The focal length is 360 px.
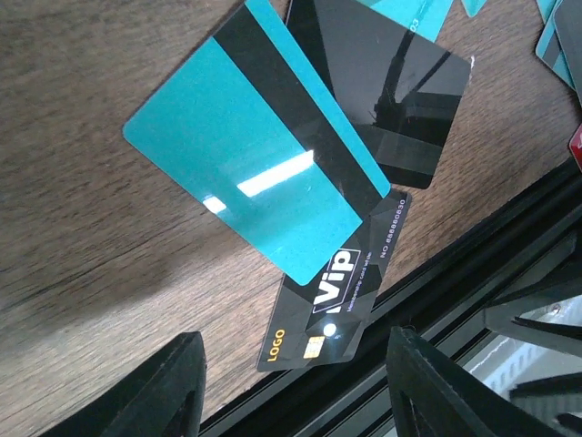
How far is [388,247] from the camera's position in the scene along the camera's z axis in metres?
0.159

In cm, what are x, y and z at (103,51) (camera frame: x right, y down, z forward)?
(-4.6, -4.1, 8.4)

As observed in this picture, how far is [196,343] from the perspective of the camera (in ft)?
0.284

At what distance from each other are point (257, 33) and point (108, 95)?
44mm

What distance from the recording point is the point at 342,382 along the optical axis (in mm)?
185

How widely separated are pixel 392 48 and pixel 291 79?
42mm

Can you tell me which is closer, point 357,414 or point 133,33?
point 133,33

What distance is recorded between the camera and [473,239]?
206mm

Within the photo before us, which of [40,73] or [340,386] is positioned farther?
[340,386]

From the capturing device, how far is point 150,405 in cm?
6.1

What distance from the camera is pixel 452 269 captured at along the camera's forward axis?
0.208 m

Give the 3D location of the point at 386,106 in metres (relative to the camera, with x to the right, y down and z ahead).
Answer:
(0.034, -0.042, 0.131)

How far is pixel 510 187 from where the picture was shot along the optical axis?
0.194m

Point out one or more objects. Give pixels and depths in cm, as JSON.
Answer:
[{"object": "black VIP card", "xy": [338, 287], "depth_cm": 15.2}, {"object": "teal card", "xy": [255, 155], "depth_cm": 11.2}, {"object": "table", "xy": [74, 228], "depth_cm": 9.4}]

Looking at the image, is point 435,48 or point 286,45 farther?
point 435,48

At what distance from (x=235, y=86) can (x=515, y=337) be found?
0.202m

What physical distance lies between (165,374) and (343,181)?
3.51 inches

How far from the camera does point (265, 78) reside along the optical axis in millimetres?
105
